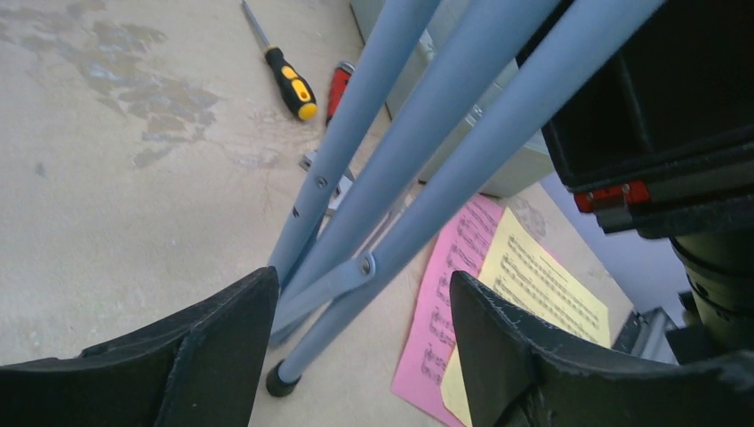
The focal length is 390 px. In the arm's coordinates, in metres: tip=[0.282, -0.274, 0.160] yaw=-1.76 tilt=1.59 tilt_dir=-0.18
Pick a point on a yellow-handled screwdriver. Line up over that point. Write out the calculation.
Yellow-handled screwdriver: at (297, 93)
Going straight down, the gripper lands at: (362, 278)
Error right in the image ~ -0.030 m
Error up in the image ~ 0.273 m
Image right, in the arm's axes = (cos(yaw), sin(yaw)) = (cos(-1.76), sin(-1.76)) = (-0.188, -0.982)
Image up, in the arm's axes = (-sin(yaw), cos(yaw)) = (0.982, -0.188)
Move = error right * image right + error up * image up = -0.030 * (-0.188, -0.982) + 0.273 * (0.982, -0.188) = (0.274, -0.022) m
Goal = tip + move = (0.282, -0.274) + (0.274, -0.022) = (0.556, -0.296) m
Length of the move = sqrt(0.274**2 + (-0.022)**2) = 0.275 m
Lined up already (within 0.02 m)? 0.275 >= 0.02, so no
